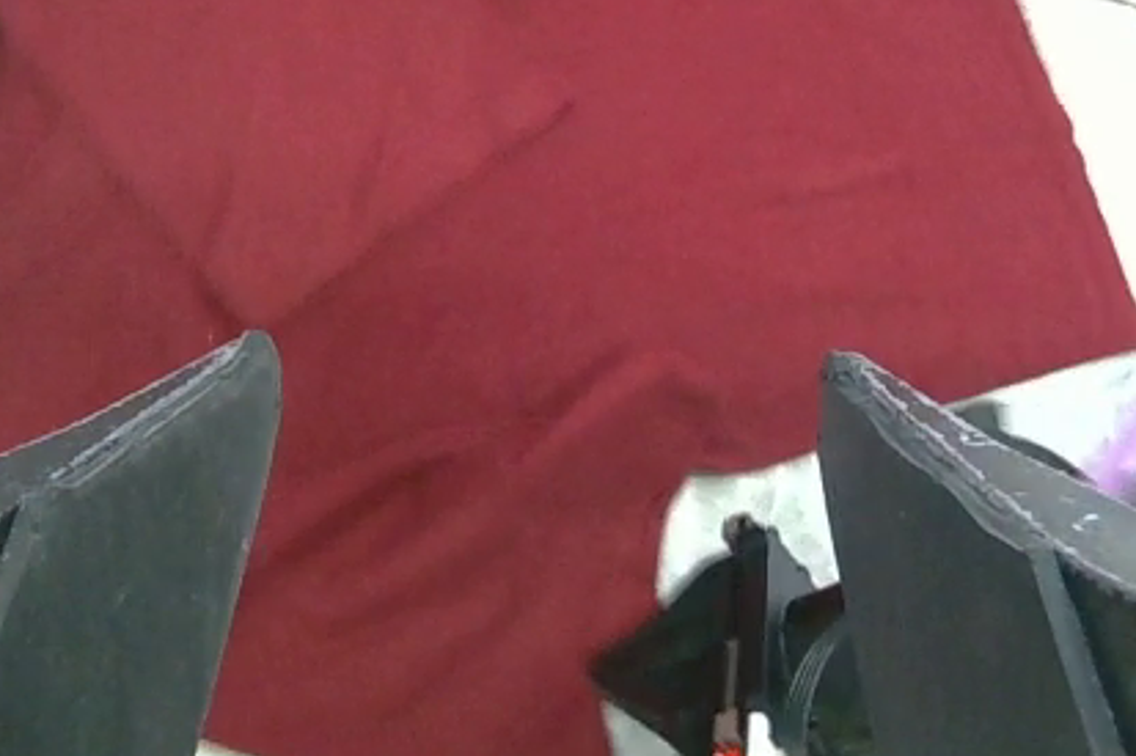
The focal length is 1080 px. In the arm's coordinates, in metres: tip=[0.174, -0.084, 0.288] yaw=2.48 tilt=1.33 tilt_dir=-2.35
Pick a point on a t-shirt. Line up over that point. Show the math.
T-shirt: at (537, 100)
Going straight down, the gripper lands at: (245, 577)
Gap right in the picture: about 0.099 m
Gap up in the picture: about 0.214 m
Picture right, in the arm's axes = (cos(yaw), sin(yaw)) = (cos(2.48), sin(2.48)) = (-0.789, 0.614)
Picture up, in the arm's axes = (-sin(yaw), cos(yaw)) = (-0.614, -0.789)
Move = gap right * picture right + gap up * picture up = 0.099 * (-0.789, 0.614) + 0.214 * (-0.614, -0.789) = (-0.210, -0.108) m
Target = tip + move = (0.174, -0.084) + (-0.210, -0.108) = (-0.036, -0.192) m
Length of the move = sqrt((-0.210)^2 + (-0.108)^2) = 0.236 m
Already lined up (within 0.02 m)? 0.236 >= 0.02, so no
